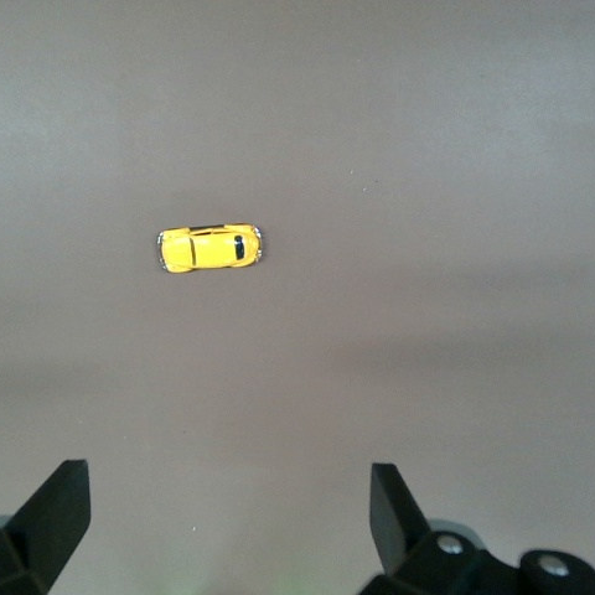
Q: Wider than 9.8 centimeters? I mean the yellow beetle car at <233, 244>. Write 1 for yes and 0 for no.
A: 0
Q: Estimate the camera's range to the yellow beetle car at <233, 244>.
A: The camera depth at the yellow beetle car at <233, 244> is 50.6 centimeters.
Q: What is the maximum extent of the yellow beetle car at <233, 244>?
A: A ruler laid along the yellow beetle car at <233, 244> would read about 11.1 centimeters.
